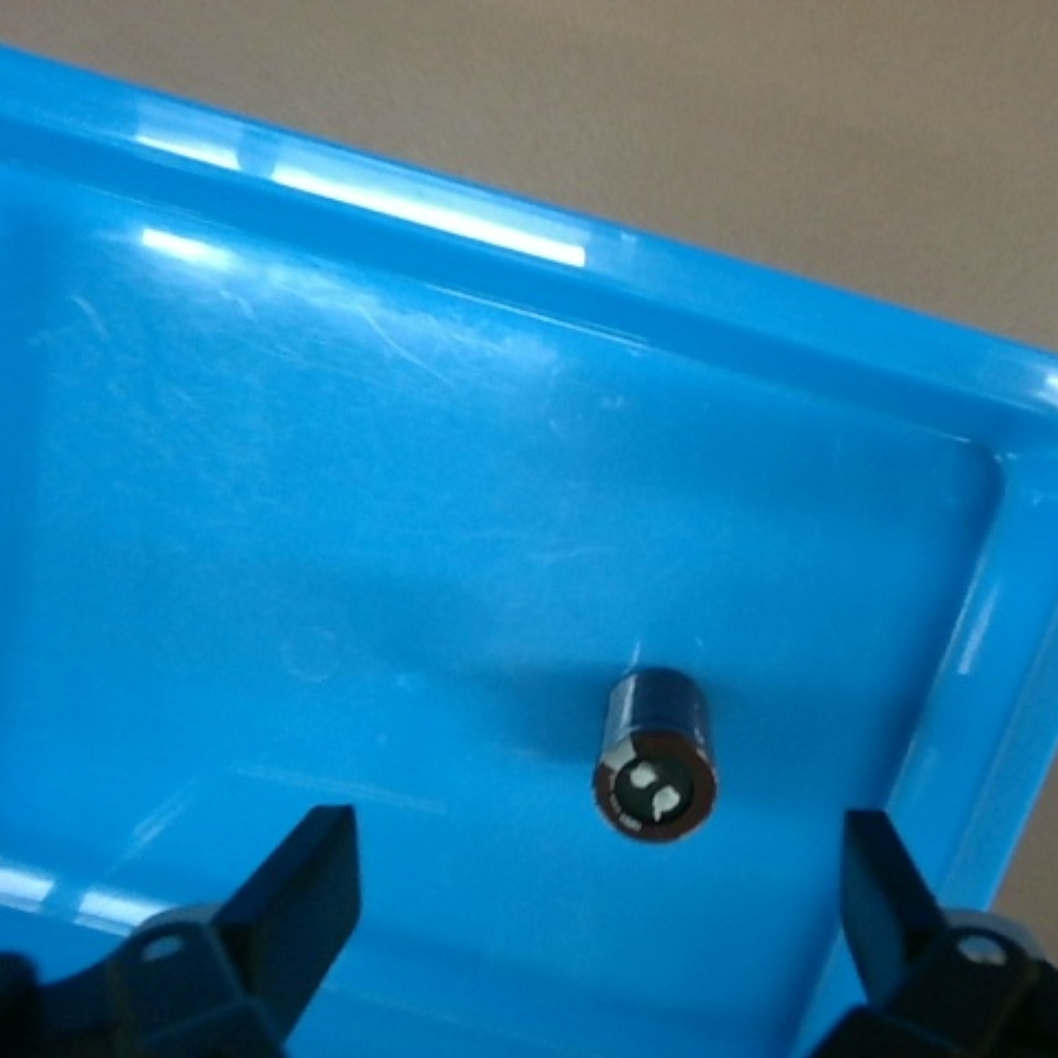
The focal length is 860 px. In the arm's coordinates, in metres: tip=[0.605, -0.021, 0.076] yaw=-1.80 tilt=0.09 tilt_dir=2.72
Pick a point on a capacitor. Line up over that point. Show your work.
Capacitor: pixel (653, 781)
Where the gripper would land: (612, 770)
Offset right in the image ≈ 0.009 m
Offset up in the image ≈ -0.003 m
Image right, in the arm's axes = (cos(yaw), sin(yaw)) = (cos(-1.80), sin(-1.80)) = (-0.227, -0.974)
Image up, in the arm's axes = (-sin(yaw), cos(yaw)) = (0.974, -0.227)
Move = offset right × image right + offset up × image up = 0.009 × (-0.227, -0.974) + (-0.003) × (0.974, -0.227) = (-0.005, -0.008) m
Goal = tip + move = (0.605, -0.021) + (-0.005, -0.008) = (0.600, -0.029) m
Length of the move = √((-0.005)² + (-0.008)²) = 0.009 m
Lined up before moving (within 0.02 m)? 0.009 < 0.02, so yes
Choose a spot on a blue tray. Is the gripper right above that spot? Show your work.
Blue tray: pixel (344, 457)
Where the gripper would land: (612, 770)
Offset right in the image ≈ -0.073 m
Offset up in the image ≈ 0.072 m
Image right, in the arm's axes = (cos(yaw), sin(yaw)) = (cos(-1.80), sin(-1.80)) = (-0.227, -0.974)
Image up, in the arm's axes = (-sin(yaw), cos(yaw)) = (0.974, -0.227)
Move = offset right × image right + offset up × image up = -0.073 × (-0.227, -0.974) + 0.072 × (0.974, -0.227) = (0.087, 0.055) m
Goal = tip + move = (0.605, -0.021) + (0.087, 0.055) = (0.692, 0.034) m
Length of the move = √(0.087² + 0.055²) = 0.103 m
Lined up (within 0.02 m)? 0.103 ≥ 0.02, so no
